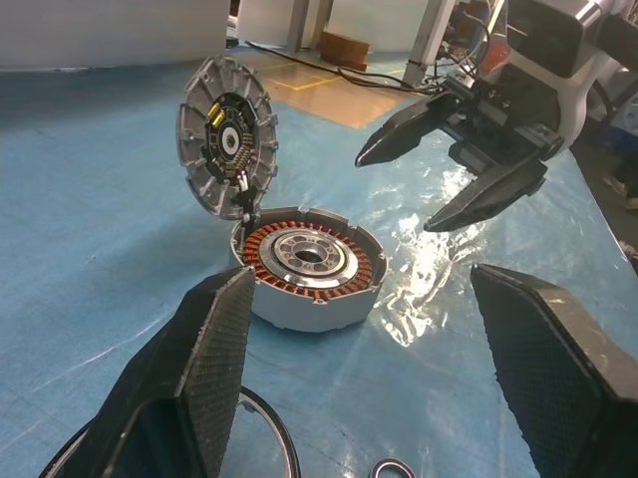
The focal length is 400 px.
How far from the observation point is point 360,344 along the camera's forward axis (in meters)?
0.217

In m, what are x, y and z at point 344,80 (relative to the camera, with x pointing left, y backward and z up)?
(-0.056, -0.908, 0.377)

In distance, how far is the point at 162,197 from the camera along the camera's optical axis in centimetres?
30.8

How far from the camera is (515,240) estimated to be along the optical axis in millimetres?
375

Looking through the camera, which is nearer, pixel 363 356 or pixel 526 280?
pixel 526 280

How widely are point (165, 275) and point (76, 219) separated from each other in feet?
0.276

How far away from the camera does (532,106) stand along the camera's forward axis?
213mm

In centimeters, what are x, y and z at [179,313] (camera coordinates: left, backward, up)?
(2.7, -7.7, -1.4)

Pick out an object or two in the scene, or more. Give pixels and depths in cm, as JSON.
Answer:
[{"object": "lid", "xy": [226, 136], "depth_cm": 24.2}]

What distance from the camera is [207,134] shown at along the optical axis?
0.748 ft

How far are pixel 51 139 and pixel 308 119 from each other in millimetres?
339

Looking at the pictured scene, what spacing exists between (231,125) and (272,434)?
0.179m

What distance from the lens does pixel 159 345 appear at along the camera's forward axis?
6.9 centimetres

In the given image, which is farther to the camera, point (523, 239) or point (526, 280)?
point (523, 239)

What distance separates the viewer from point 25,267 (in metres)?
0.214

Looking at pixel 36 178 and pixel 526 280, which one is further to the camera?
pixel 36 178

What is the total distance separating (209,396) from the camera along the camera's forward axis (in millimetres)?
71

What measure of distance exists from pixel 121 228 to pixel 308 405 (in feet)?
0.576
